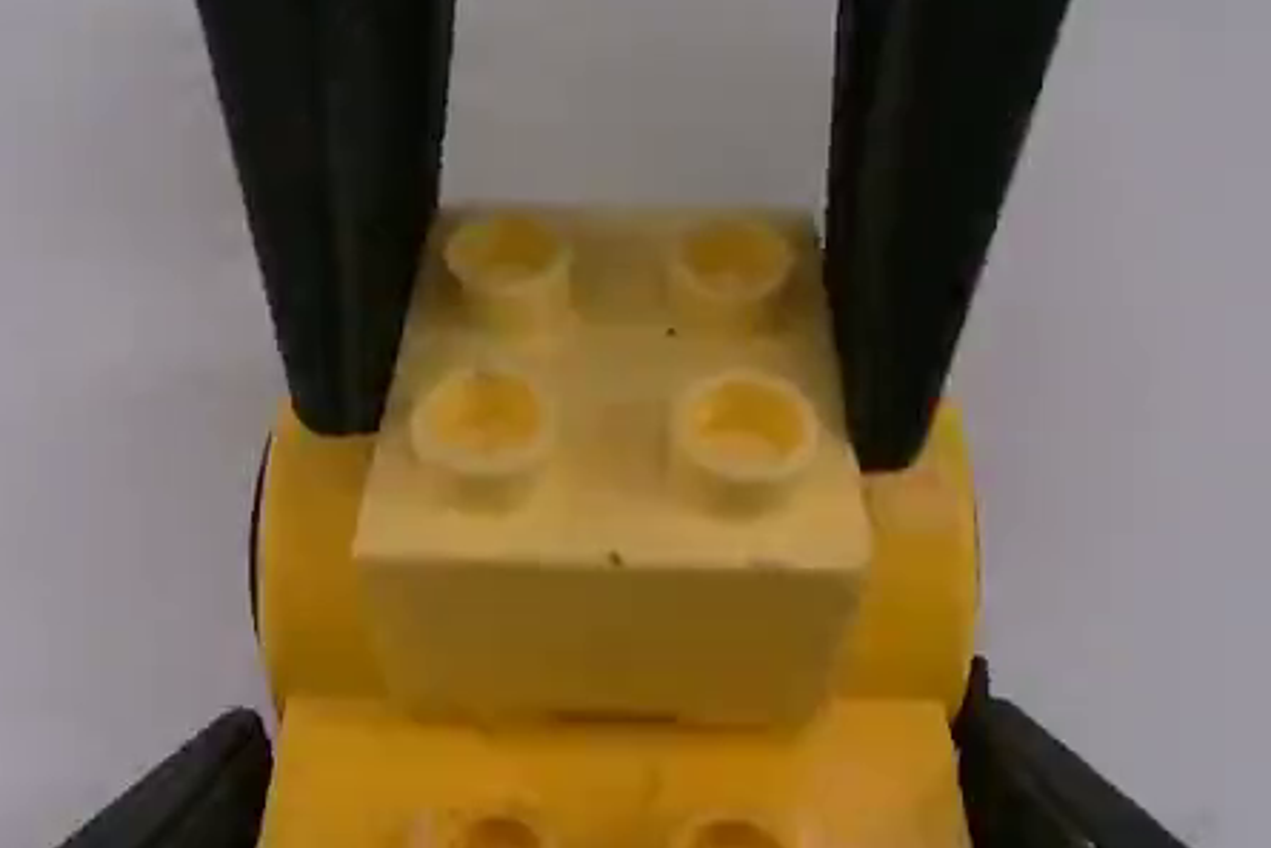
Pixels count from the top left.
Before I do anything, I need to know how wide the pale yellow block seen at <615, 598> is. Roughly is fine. 0.03 meters
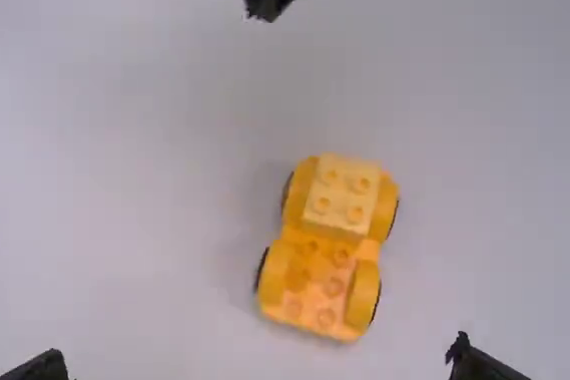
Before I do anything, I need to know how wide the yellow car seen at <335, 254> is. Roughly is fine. 0.05 meters
